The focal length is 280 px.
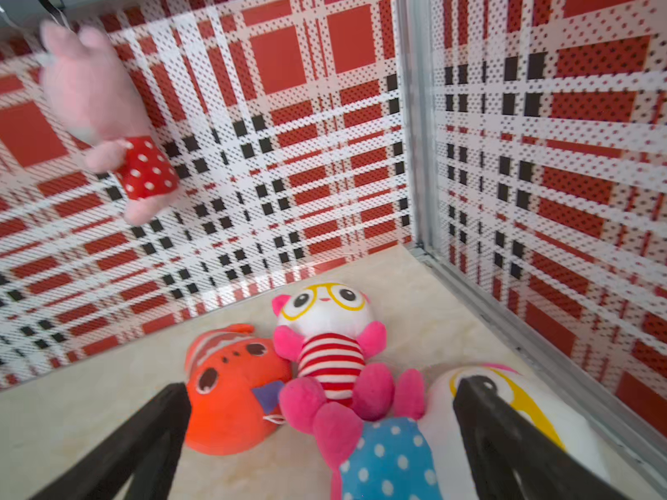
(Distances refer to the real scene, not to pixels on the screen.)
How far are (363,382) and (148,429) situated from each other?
8.89 inches

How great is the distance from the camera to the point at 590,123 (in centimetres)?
26.5

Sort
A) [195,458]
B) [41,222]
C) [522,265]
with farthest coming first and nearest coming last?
[41,222] → [522,265] → [195,458]

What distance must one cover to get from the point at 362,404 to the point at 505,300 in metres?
0.30

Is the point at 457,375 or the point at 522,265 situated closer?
the point at 457,375

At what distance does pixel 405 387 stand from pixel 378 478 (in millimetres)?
72

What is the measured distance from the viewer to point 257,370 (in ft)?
0.94

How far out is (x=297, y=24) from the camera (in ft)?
1.31

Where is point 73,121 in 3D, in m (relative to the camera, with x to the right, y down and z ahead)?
(-0.279, -0.129, 0.285)

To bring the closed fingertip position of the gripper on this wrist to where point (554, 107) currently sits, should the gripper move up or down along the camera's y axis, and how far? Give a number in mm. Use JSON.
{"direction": "up", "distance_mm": 182}

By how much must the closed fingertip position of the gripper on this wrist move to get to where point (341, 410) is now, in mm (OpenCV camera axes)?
(11, 80, 149)

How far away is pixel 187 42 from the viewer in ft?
1.22

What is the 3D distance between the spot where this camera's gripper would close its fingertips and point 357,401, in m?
0.20

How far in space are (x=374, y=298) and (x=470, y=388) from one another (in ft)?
1.23

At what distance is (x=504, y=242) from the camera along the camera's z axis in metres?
0.41

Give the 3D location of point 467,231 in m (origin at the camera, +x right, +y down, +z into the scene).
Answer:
(0.221, -0.030, 0.473)

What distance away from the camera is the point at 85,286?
0.48 metres

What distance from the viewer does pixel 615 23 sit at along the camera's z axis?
22.7cm

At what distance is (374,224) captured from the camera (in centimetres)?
57.7

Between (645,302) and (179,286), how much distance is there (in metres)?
0.64

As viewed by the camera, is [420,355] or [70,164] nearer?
[420,355]

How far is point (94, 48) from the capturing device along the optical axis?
29.7 centimetres

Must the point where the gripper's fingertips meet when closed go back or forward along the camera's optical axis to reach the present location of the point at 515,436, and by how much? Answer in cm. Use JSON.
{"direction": "back", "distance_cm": 2.2}

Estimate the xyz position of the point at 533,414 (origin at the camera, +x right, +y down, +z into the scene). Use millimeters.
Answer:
(139, 107, 203)

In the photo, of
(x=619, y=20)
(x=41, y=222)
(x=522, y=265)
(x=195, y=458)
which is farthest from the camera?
(x=41, y=222)

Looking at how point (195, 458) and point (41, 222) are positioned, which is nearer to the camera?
point (195, 458)

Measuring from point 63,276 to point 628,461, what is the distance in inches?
30.58
